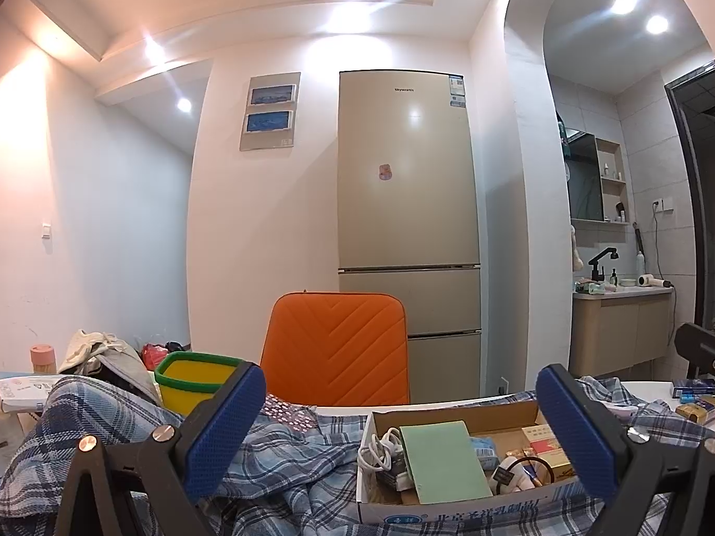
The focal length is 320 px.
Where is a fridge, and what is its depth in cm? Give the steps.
Position in the image: (407, 211)
Edge pixels: (339, 238), (478, 234)
Size in the image = √((478 − 339)² + (238 − 234)²) = 139 px
Actual size ≈ 51.1 cm
Depth = focal length × actual size / size in the image = 320 × 51.1 / 139 = 117.6 cm
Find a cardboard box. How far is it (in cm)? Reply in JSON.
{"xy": [517, 419], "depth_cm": 39.1}
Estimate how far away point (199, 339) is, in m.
1.528
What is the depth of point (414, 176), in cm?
114.2
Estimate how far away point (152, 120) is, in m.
2.099
